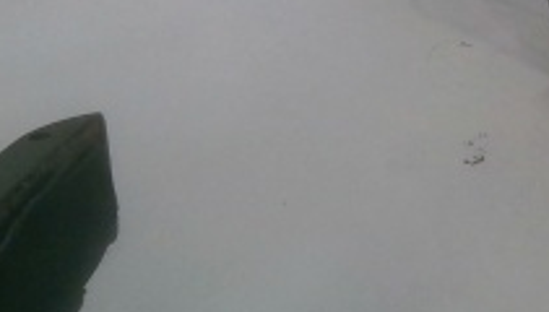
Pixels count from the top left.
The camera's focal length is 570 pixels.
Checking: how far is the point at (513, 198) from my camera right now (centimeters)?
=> I'd say 23.7 cm.
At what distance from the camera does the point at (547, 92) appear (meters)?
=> It's about 0.315 m away.
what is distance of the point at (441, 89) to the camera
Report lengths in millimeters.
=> Looks like 306 mm.
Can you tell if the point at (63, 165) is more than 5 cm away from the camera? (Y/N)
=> Y.
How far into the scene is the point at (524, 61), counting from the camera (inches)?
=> That's 13.6 in.
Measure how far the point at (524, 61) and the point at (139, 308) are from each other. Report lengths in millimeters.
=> They're about 280 mm apart.
